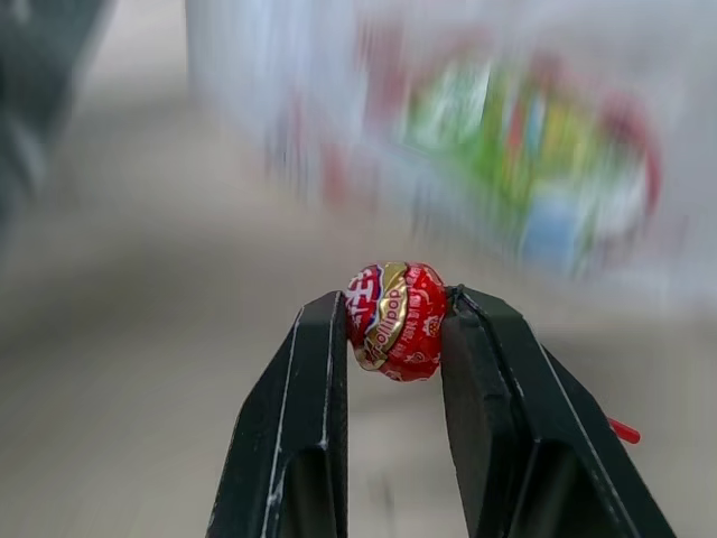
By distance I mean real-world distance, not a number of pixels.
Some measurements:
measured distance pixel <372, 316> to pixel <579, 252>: 12 cm
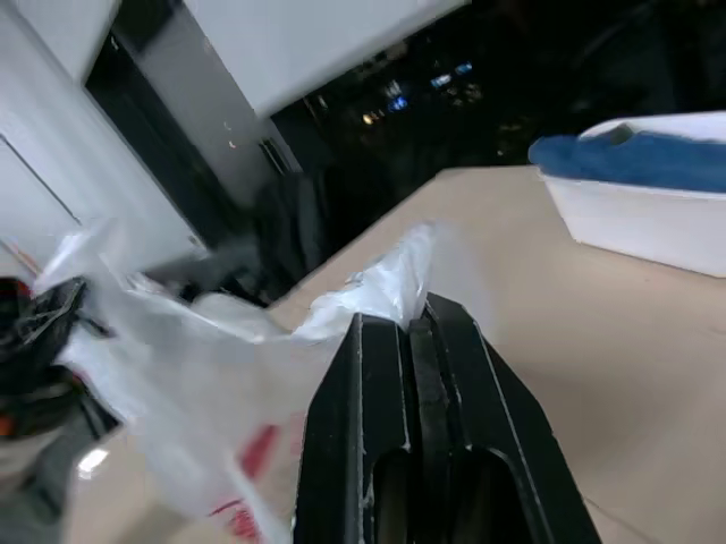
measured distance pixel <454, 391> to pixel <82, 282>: 23 cm
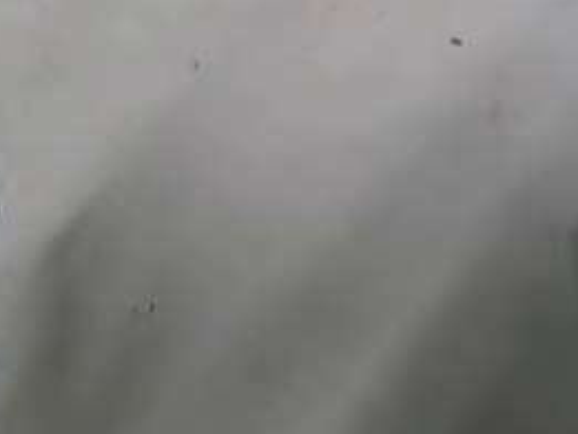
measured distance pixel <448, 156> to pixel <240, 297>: 4 cm
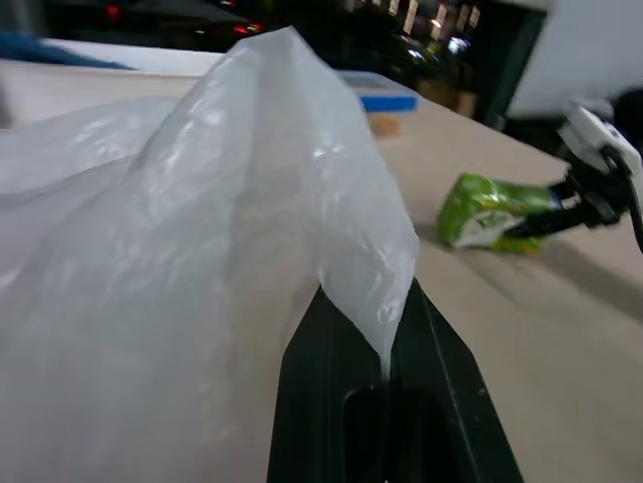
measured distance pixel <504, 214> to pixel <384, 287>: 32 cm
